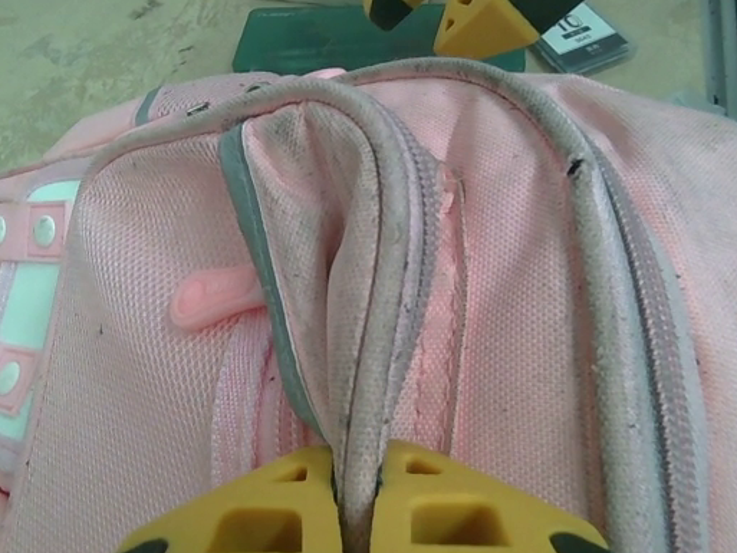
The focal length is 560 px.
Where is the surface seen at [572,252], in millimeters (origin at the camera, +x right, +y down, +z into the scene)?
(38, -5, 107)

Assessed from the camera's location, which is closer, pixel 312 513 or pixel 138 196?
pixel 312 513

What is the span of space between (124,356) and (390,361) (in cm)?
9.5

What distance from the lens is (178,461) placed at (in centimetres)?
13.6

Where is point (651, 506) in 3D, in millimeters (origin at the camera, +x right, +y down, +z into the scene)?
(45, 36, 90)

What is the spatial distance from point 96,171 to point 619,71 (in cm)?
35.1

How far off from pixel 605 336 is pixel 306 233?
60mm

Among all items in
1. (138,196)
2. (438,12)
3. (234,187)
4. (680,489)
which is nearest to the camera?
(680,489)

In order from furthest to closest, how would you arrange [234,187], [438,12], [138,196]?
1. [438,12]
2. [138,196]
3. [234,187]

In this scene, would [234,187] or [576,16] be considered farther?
[576,16]

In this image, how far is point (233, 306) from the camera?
0.140 meters

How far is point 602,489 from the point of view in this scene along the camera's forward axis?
0.093 meters

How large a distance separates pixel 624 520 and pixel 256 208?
0.090m

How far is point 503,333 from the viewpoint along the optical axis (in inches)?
4.28

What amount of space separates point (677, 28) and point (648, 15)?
0.022 m

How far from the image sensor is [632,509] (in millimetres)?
90

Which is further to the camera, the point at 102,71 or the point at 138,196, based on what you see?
the point at 102,71

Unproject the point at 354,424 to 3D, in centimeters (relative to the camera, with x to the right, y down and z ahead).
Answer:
(-0.2, 2.1, 8.1)

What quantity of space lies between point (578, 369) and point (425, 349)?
2.7cm

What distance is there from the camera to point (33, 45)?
0.452m

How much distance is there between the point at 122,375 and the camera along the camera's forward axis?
149 mm

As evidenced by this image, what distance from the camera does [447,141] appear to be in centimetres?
13.3

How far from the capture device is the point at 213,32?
0.439 meters
